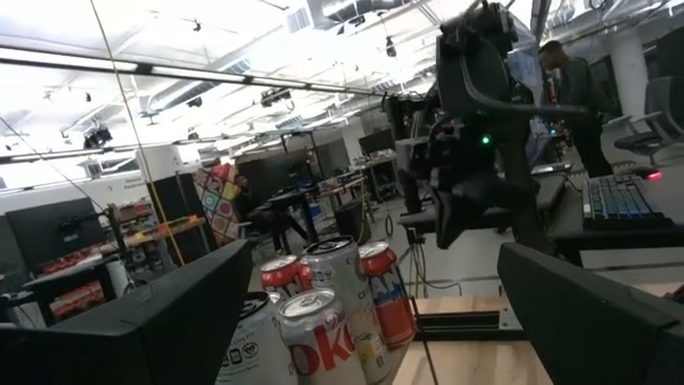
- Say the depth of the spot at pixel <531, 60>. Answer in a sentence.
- Its depth is about 102.5 centimetres.
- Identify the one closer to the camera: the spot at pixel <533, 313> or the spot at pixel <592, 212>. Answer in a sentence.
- It looks like the spot at pixel <533, 313> is nearer.
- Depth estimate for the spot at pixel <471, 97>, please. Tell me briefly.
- 31.8 centimetres from the camera.
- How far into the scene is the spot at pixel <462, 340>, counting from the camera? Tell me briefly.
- Approximately 64.9 centimetres.
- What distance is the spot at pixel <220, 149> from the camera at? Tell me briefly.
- Estimated at 539.5 centimetres.
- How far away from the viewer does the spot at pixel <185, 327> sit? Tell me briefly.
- Somewhere near 7.1 centimetres.
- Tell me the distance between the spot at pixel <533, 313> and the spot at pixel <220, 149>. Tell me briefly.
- 571.8 centimetres
